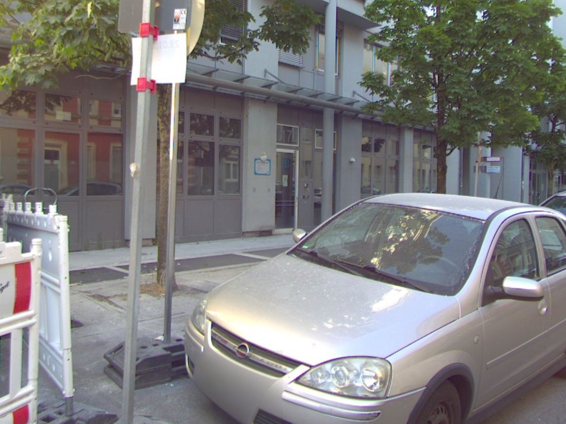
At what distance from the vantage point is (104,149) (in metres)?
17.8

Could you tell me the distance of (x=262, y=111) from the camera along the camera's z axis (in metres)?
13.2

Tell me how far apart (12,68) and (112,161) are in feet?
17.6

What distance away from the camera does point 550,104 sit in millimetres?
17948

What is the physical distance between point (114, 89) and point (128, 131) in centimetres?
86

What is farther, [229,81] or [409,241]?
[229,81]

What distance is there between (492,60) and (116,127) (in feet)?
24.2

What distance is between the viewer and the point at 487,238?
3.45 m

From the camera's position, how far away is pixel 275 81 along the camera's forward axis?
11720 mm

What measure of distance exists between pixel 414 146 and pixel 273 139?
453 inches

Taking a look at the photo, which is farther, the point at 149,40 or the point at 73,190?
the point at 73,190

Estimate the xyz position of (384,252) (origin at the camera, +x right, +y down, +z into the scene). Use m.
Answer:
(0.88, 0.34, 4.63)

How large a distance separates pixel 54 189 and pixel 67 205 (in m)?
0.40

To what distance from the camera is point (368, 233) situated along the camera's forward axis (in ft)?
12.4

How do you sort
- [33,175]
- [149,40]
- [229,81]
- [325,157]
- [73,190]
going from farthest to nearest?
[325,157] > [229,81] > [73,190] > [33,175] > [149,40]

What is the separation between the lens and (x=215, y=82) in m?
10.5

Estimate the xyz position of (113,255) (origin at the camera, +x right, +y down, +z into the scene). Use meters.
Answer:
(-3.12, 0.77, 9.25)

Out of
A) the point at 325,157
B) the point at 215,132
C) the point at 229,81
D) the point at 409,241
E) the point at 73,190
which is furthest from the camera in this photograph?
the point at 325,157

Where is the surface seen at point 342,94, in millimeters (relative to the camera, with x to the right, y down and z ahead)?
(1543, -2971, 13642)

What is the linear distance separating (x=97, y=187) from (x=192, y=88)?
127 inches

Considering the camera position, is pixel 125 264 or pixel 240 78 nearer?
pixel 125 264

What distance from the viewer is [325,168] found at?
14338 mm

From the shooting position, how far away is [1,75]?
506cm
